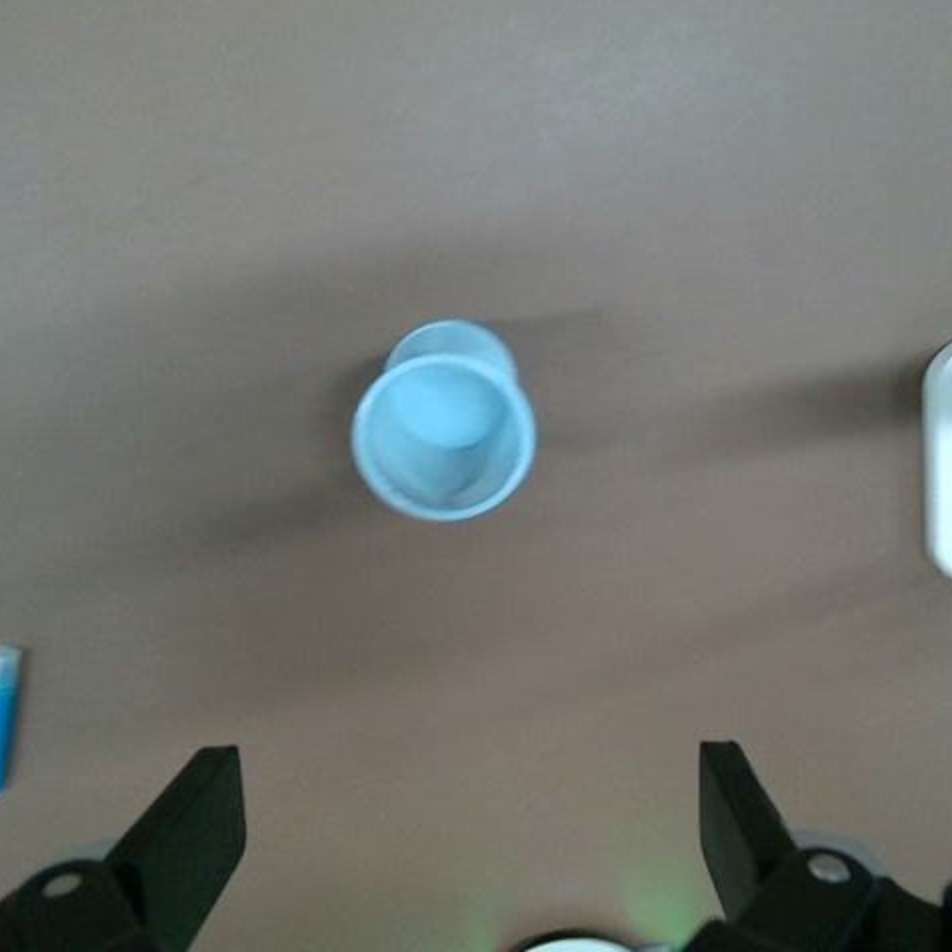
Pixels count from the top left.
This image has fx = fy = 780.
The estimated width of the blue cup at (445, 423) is 9.1 cm.
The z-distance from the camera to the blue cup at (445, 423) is 47.7 cm.
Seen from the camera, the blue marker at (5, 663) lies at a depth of 53.3 cm.
